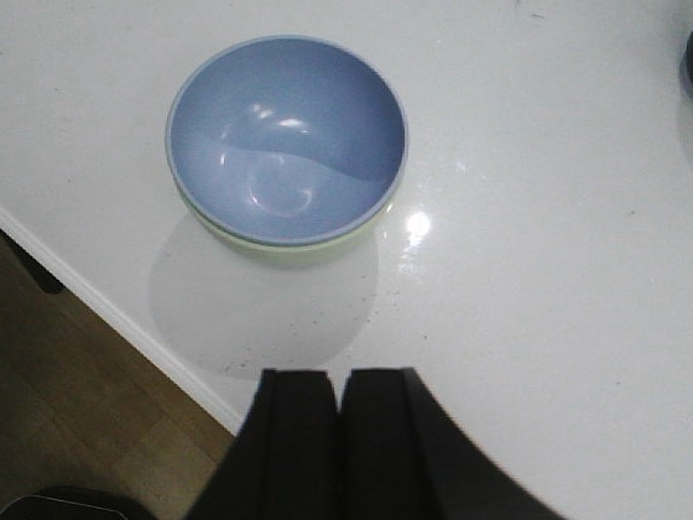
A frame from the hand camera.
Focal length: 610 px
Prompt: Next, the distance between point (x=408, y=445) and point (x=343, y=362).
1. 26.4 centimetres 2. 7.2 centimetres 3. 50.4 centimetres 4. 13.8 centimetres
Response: 1

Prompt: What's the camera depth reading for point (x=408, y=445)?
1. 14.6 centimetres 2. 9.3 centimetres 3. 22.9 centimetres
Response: 2

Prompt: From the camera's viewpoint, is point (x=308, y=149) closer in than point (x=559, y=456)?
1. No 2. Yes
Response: 1

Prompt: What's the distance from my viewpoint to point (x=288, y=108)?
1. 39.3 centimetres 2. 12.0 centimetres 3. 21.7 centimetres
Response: 1

